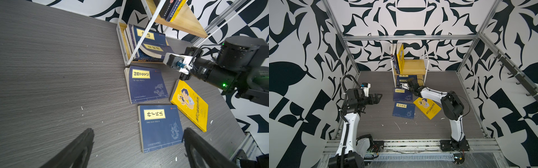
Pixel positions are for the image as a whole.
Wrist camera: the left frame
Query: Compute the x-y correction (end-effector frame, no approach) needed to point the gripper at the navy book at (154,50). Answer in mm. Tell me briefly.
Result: Shift it 70mm right and 19mm up.
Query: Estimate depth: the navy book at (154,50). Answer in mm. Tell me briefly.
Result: 380mm.
